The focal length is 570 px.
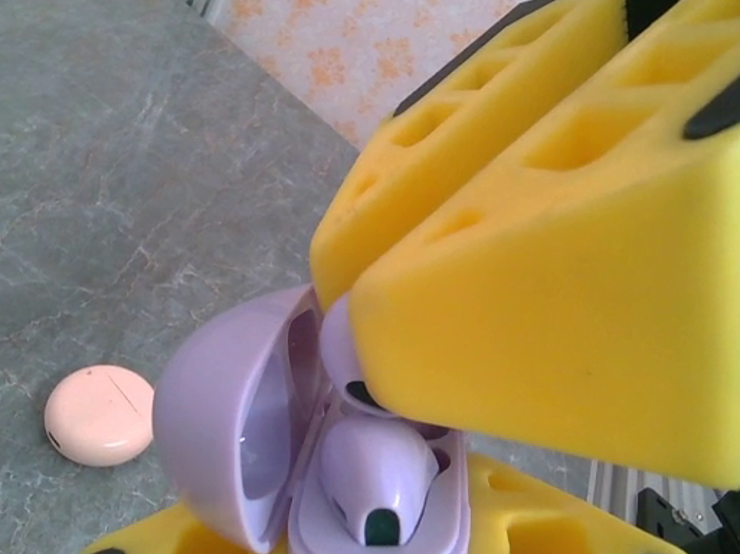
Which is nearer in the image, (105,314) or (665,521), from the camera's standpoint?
(105,314)

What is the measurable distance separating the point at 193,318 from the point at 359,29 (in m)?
0.480

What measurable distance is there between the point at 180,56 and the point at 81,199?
28.5cm

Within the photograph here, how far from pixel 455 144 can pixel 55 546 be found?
9.45 inches

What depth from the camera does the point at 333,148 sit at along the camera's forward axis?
642 mm

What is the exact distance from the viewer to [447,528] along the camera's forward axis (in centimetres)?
6.0

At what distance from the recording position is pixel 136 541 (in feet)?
0.212

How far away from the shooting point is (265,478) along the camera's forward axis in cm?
6.5

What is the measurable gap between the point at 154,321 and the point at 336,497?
29.8cm

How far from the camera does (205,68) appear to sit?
23.74 inches

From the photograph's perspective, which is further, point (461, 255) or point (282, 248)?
point (282, 248)

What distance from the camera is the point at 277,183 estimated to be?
0.519 meters

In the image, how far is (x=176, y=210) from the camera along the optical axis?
41.3cm

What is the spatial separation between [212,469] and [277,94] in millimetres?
653

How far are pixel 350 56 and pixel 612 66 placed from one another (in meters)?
0.691

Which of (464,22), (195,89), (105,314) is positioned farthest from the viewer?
(464,22)

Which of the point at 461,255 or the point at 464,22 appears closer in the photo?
the point at 461,255

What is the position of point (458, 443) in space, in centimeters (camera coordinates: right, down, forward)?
(1.2, 2.2, 7.5)

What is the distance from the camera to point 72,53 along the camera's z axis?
0.481 metres

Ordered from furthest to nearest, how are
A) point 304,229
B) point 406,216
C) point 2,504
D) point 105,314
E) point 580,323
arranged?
point 304,229 > point 105,314 > point 2,504 > point 406,216 > point 580,323

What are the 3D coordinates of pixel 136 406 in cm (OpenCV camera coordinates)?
(-11.0, 6.1, 26.4)

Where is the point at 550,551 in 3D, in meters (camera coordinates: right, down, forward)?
(0.022, 0.034, 0.069)

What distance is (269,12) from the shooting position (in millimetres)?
729
